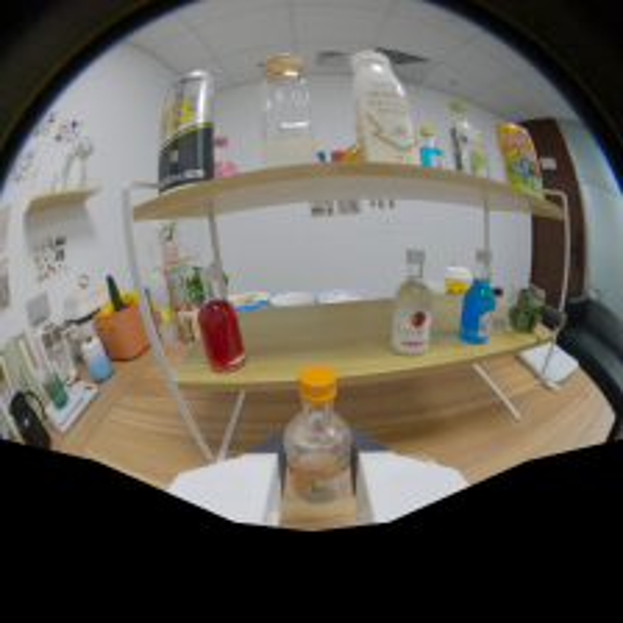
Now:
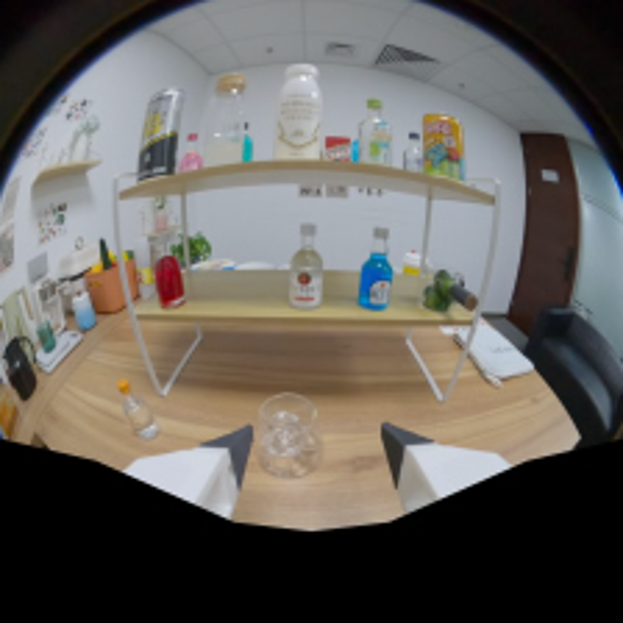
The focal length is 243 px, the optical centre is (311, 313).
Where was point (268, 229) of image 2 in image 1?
[283, 253]
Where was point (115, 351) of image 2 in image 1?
[142, 409]
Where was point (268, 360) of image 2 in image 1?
[336, 407]
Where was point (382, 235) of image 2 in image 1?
[485, 258]
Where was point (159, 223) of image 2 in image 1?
[170, 256]
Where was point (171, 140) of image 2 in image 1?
[205, 134]
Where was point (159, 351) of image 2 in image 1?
[199, 408]
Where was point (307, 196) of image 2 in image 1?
[319, 215]
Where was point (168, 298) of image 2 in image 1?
[222, 358]
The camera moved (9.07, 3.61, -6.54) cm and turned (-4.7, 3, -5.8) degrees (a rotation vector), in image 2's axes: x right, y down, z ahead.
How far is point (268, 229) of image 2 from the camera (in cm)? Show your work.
Match in image 1: (283, 253)
Lens distortion: small
Corrected for the turn = (283, 253) rotated by (4.7, -3, 5.8) degrees = (277, 228)
Parallax in x = 277 - 268 = 9 px, too small to triangulate
Depth ≈ 197.1 cm
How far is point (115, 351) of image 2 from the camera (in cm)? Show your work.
Match in image 1: (142, 409)
Lens distortion: too large to triangulate
Depth ≈ 43.3 cm
